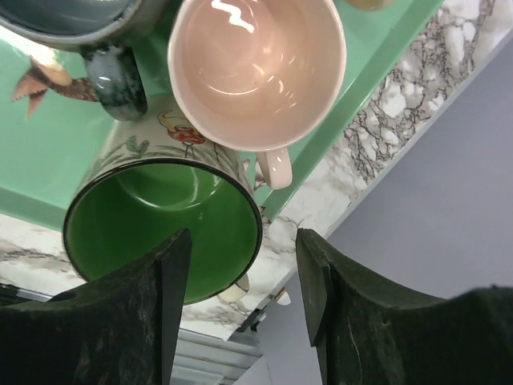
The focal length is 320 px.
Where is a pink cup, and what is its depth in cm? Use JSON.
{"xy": [256, 68], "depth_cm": 23.2}
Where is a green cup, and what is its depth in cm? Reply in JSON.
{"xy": [160, 224], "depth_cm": 23.1}
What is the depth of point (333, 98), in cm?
16.8
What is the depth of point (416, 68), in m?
0.270
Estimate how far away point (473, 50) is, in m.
0.272
